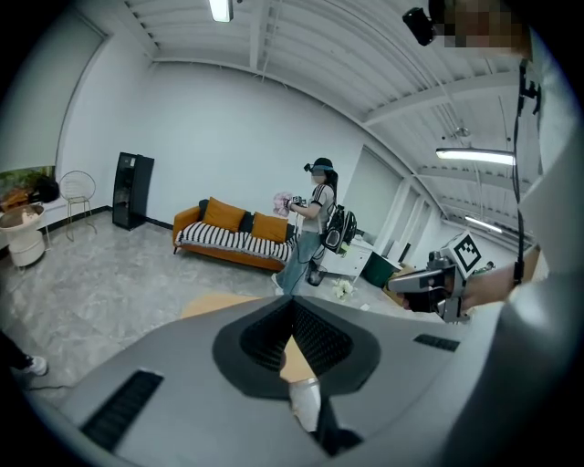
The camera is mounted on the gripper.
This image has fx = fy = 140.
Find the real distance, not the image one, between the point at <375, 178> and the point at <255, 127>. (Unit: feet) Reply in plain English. The segment joining the point at <375, 178> and the point at <255, 127> has a length of 8 ft.
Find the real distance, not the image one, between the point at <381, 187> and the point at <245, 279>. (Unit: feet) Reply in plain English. The segment joining the point at <381, 187> and the point at <245, 279> has a length of 10 ft.
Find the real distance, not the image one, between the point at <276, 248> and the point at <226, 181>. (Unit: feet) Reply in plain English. The segment joining the point at <276, 248> and the point at <226, 181> has a length of 4 ft.
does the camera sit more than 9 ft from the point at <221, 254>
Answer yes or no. no
